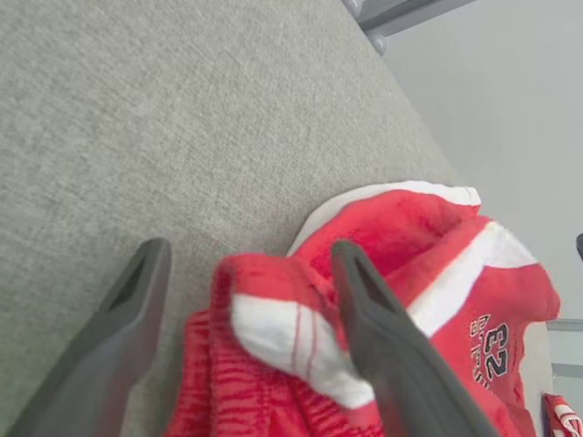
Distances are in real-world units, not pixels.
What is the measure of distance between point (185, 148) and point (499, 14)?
0.530 m

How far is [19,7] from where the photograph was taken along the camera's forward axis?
0.102 metres

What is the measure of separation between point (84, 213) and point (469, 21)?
56.8cm

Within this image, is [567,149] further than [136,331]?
Yes

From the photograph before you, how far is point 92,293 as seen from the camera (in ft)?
0.344

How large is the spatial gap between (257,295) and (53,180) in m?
0.058

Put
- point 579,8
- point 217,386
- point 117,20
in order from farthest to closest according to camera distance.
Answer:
point 579,8 → point 117,20 → point 217,386

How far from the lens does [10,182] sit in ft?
0.309

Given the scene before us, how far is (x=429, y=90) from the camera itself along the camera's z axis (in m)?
0.647

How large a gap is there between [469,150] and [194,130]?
27.16 inches

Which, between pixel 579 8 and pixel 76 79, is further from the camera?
pixel 579 8

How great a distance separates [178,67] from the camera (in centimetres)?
13.8

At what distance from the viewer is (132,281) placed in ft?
0.289

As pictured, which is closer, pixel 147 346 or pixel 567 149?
pixel 147 346

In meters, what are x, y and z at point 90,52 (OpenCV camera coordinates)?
(-0.056, -0.046, 0.115)

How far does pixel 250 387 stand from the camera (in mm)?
102

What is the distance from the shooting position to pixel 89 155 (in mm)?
110

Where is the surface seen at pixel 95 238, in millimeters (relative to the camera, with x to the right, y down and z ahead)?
(-51, 5, 108)

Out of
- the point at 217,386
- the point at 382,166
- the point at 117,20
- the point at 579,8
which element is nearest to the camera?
the point at 217,386

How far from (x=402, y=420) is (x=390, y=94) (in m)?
0.243

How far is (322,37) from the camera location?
0.723 feet

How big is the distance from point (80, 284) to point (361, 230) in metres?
0.108

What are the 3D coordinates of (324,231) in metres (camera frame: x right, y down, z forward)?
(0.013, 0.005, 0.164)
